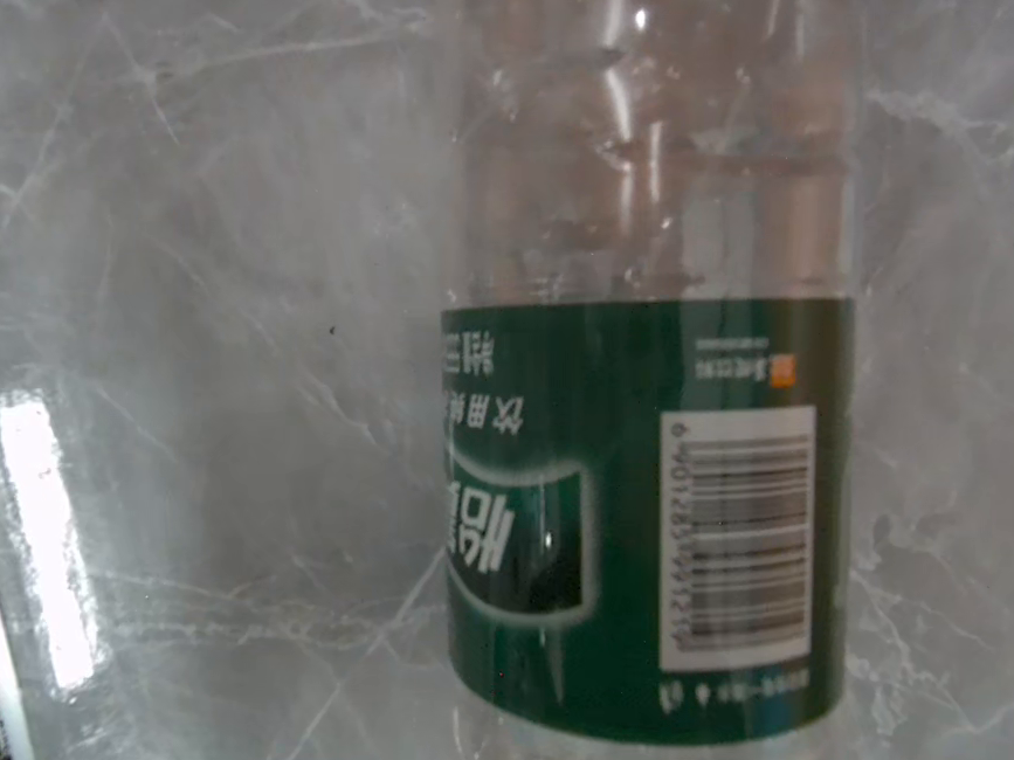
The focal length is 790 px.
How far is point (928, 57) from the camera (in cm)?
17.0
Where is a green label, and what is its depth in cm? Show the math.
Position in the image: (648, 428)
Edge pixels: (647, 305), (651, 743)
Apparent span = √((651 - 647)² + (743 - 305)²) = 438 px
Real span ≈ 5.3 cm
Depth = focal length · real span / apparent span = 790 · 5.3 / 438 = 9.6 cm
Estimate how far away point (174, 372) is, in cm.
14.8
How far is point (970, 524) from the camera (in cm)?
18.0
